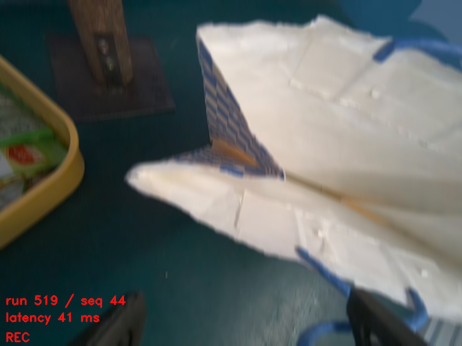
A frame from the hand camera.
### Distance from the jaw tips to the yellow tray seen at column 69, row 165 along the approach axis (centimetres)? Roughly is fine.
Roughly 11 cm.

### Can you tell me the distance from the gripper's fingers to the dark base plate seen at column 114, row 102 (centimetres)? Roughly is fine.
Roughly 29 cm.

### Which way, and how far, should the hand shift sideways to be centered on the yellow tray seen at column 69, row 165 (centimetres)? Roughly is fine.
Left 16 cm.

